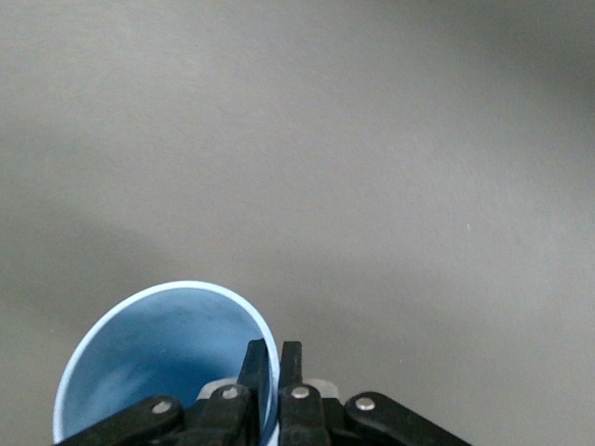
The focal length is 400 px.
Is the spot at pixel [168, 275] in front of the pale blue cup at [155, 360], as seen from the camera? No.
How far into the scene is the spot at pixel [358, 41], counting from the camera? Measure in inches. 10.8 in.
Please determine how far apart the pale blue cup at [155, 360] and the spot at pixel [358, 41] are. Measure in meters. 0.238 m.
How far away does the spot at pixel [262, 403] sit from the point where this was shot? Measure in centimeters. 13.7 cm.
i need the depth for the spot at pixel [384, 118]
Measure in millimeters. 285 mm.
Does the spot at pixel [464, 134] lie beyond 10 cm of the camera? Yes.
